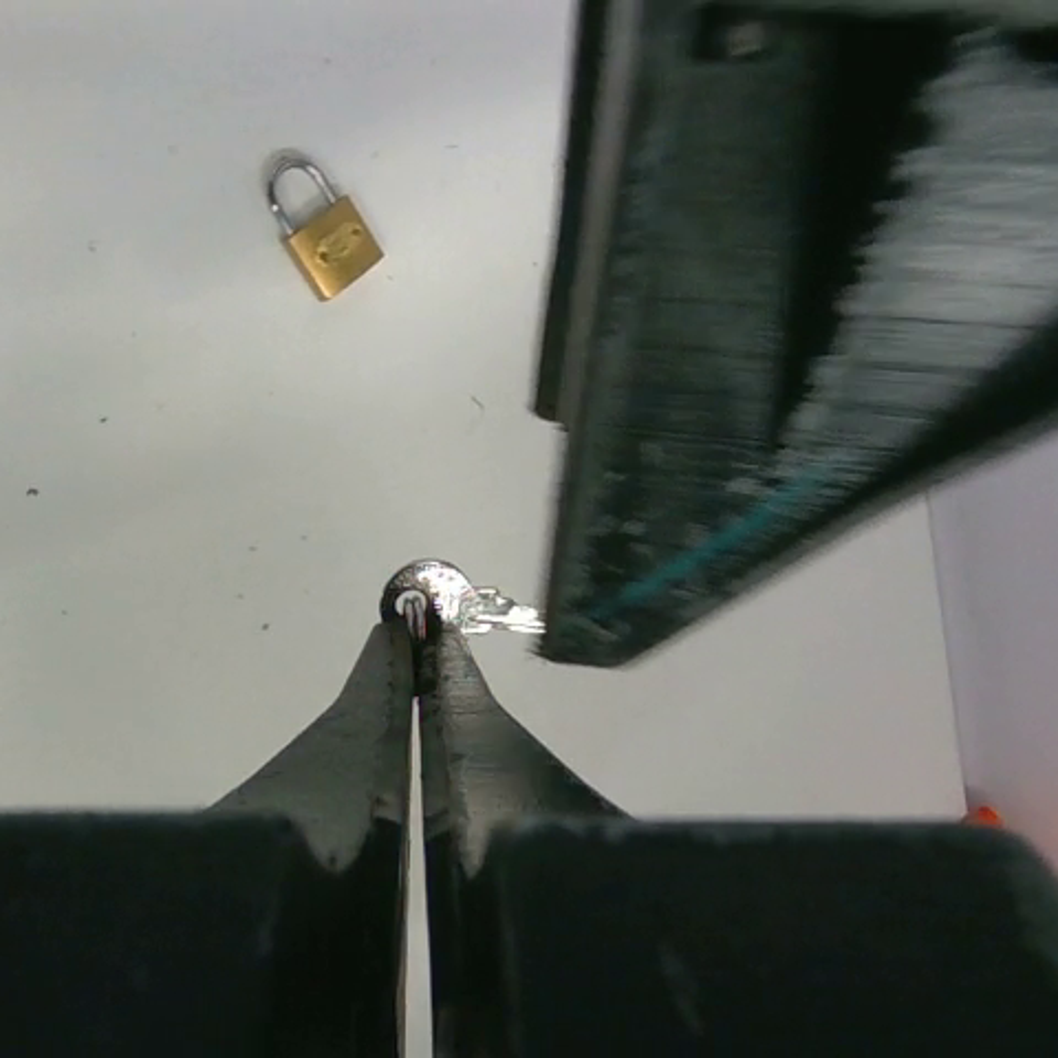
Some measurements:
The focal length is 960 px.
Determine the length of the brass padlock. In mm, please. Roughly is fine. 59 millimeters
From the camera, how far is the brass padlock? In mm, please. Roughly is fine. 411 millimeters
